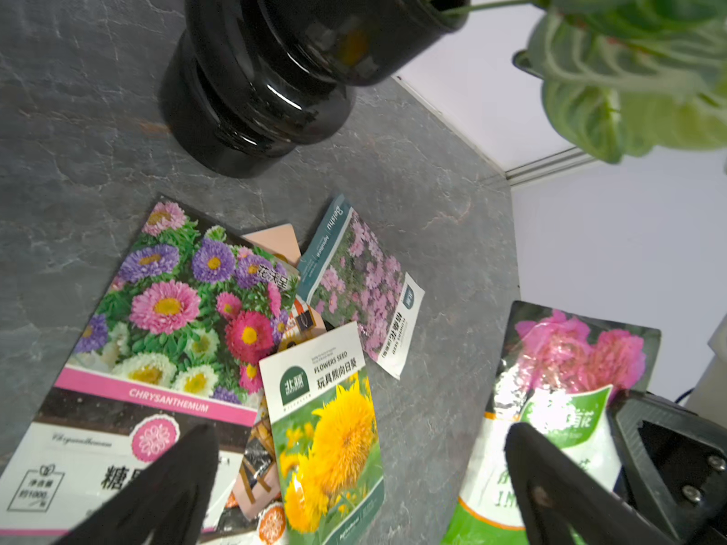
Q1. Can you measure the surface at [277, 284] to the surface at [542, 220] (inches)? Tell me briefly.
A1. Roughly 26.0 in.

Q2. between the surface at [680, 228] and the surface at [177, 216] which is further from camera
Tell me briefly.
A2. Farther: the surface at [680, 228]

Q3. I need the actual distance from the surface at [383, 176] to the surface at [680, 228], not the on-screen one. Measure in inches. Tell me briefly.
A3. 22.7 in

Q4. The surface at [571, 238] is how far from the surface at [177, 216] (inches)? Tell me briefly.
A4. roughly 28.6 in

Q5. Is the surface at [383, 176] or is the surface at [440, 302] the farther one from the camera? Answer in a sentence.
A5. It's the surface at [440, 302].

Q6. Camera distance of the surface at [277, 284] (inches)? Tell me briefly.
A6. Approximately 9.7 in.

